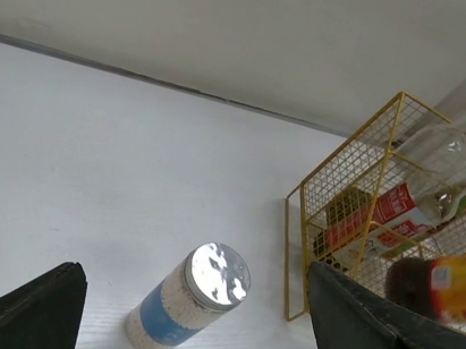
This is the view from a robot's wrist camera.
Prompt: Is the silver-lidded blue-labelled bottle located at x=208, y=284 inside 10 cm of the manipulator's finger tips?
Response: no

